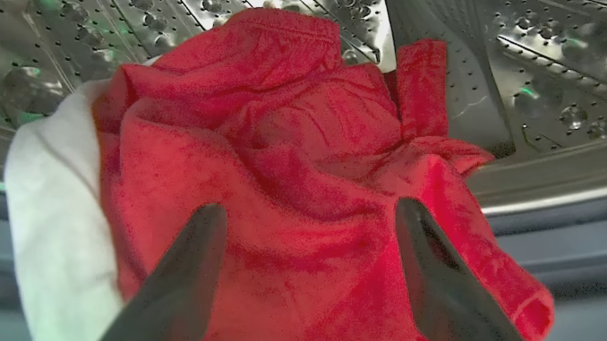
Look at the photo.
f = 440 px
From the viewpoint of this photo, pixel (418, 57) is 0.251 m away.
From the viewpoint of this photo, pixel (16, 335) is 0.119 m away.
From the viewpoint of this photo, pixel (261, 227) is 0.143 m away.
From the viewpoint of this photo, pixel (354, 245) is 0.144 m away.
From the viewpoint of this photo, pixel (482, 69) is 0.242 m away.
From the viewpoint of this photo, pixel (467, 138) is 0.224 m away.
